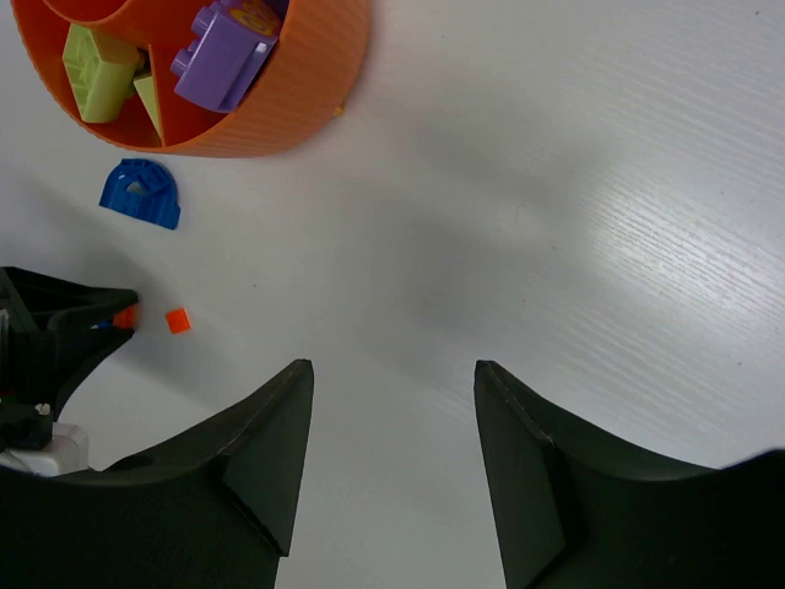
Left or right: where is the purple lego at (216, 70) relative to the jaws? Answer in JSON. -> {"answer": "left"}
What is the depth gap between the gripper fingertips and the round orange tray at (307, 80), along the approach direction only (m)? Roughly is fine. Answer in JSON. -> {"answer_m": 0.13}
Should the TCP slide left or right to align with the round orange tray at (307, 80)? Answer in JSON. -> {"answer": "left"}
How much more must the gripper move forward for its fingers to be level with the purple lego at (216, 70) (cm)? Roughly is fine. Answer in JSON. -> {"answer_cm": 9}
